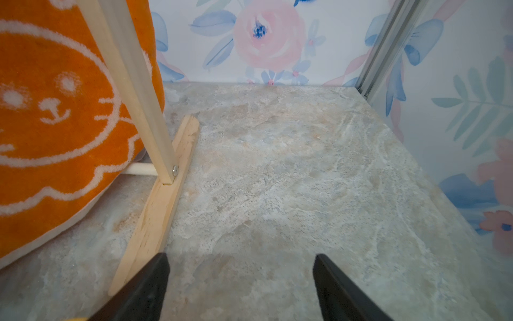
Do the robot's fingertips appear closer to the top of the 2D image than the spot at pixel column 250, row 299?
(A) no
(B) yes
B

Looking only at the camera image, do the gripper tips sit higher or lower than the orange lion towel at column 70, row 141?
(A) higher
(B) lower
B

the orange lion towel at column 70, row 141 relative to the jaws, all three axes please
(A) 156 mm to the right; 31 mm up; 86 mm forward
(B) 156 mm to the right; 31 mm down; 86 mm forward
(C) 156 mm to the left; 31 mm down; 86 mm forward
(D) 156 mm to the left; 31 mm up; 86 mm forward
D

